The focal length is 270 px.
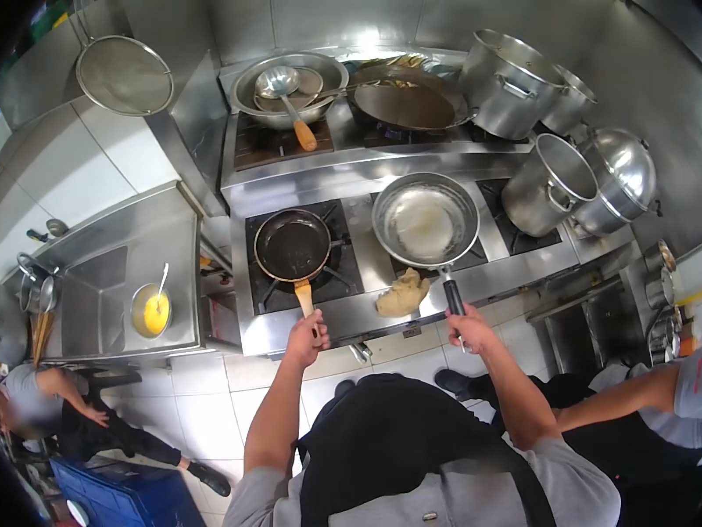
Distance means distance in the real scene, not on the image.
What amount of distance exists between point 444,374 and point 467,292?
1.876 ft

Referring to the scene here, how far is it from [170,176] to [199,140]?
12.8 cm

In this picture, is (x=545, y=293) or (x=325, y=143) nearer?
(x=325, y=143)

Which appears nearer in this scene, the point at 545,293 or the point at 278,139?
the point at 278,139

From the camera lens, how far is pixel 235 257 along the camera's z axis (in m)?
0.757

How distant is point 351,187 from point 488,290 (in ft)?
2.270

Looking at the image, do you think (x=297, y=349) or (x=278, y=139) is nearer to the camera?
(x=297, y=349)

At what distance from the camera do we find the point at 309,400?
1.293 meters

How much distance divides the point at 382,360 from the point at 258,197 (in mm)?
1071

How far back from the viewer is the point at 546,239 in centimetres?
80.7

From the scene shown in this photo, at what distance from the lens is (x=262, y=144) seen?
2.532ft

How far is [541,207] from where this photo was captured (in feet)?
2.312

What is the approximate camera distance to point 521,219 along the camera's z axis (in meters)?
0.783

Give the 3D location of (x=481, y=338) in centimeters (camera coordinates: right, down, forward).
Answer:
(25.7, 15.1, 47.6)

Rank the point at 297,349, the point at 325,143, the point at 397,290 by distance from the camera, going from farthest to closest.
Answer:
1. the point at 325,143
2. the point at 397,290
3. the point at 297,349

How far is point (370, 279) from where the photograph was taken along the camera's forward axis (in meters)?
0.746

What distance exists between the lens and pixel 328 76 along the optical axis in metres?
0.709

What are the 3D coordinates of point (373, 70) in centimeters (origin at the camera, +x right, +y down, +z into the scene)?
(7.0, -70.6, 80.3)

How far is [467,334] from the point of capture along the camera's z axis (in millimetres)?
497

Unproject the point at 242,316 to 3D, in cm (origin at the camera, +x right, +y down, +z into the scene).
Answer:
(-30.3, 14.6, 69.9)

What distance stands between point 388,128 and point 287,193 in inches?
17.18

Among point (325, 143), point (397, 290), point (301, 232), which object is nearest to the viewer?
point (397, 290)

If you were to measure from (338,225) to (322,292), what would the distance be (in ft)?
0.704
